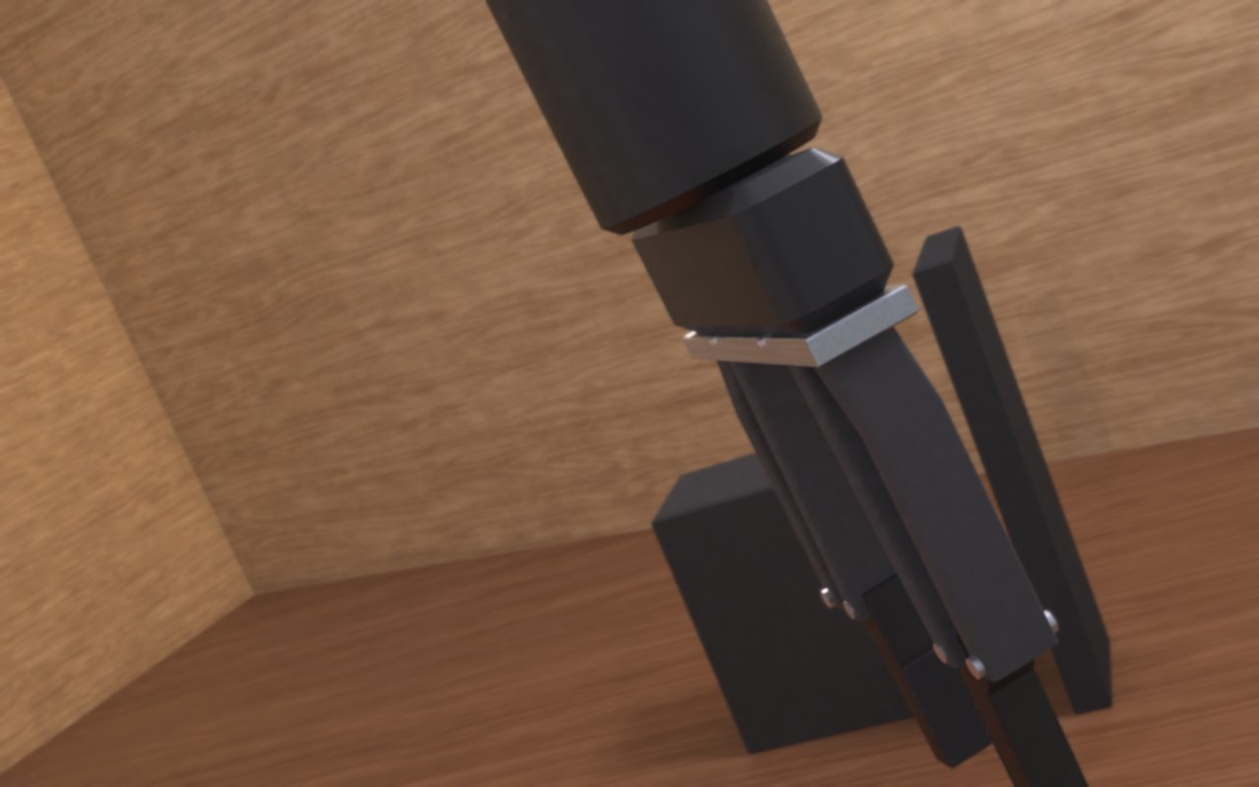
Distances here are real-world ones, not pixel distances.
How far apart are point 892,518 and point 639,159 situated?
87 millimetres

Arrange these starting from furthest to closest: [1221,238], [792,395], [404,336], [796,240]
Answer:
1. [404,336]
2. [1221,238]
3. [792,395]
4. [796,240]

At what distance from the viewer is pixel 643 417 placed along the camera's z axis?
3.260 metres

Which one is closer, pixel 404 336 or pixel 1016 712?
pixel 1016 712

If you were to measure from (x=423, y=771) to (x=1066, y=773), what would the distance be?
239.5 cm

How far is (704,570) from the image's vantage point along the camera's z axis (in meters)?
2.130

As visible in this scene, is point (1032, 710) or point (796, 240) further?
point (1032, 710)

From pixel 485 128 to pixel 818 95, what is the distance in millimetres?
747

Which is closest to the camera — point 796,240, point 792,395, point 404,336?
point 796,240

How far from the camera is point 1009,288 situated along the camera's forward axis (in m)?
2.724

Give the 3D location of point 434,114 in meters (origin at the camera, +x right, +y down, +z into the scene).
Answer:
(-0.402, -0.574, 3.228)

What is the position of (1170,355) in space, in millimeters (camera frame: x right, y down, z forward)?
(905, -63, 2622)

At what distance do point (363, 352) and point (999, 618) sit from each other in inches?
133.27

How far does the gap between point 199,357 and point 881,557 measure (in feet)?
12.258

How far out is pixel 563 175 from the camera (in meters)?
3.121

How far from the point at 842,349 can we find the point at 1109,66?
236.6 centimetres

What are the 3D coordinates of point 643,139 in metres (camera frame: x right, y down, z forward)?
(0.003, -0.049, 0.304)

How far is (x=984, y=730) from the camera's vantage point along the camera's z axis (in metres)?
0.369

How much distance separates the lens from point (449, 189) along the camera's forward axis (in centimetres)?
328.5

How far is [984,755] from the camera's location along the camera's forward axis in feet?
6.435

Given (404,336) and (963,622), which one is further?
(404,336)

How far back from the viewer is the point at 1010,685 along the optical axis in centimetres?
31.6

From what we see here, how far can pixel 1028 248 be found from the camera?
2.677m
